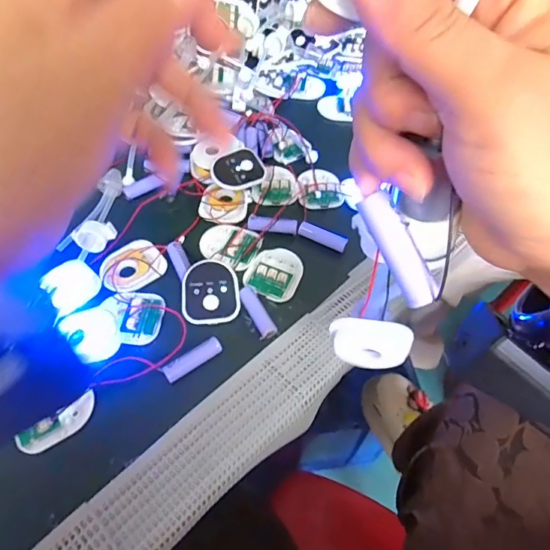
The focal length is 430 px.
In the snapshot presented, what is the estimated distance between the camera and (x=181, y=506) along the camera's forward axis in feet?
0.970

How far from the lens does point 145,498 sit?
0.297 m

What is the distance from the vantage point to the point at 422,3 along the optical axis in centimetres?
11.6

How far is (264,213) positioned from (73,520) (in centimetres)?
31.1

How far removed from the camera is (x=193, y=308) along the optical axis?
38.0 cm

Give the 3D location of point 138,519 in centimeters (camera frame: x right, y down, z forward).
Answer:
(-9.1, 16.4, 28.9)

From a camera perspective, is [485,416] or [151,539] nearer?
[485,416]

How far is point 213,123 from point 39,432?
0.877 feet

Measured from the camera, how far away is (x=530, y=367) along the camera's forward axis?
0.561ft

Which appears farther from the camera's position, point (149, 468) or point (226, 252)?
point (226, 252)

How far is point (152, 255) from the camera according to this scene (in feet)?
1.366

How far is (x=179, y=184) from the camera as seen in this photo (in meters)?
0.473

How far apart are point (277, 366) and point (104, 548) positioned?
0.558 feet

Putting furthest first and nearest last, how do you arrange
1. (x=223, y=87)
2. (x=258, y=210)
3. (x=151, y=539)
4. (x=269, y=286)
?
(x=223, y=87), (x=258, y=210), (x=269, y=286), (x=151, y=539)

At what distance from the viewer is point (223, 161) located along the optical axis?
0.475m

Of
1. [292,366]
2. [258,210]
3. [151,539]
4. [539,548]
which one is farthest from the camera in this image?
[258,210]

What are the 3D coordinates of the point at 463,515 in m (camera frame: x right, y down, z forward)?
(0.111, 0.141, 0.254)

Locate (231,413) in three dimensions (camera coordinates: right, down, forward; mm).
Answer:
(-34, 106, 332)

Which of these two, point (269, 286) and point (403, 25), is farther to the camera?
point (269, 286)

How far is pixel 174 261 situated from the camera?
0.405 metres

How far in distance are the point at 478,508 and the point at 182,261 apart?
0.961ft

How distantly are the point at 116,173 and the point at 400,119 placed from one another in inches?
15.16

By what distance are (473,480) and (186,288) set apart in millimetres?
258
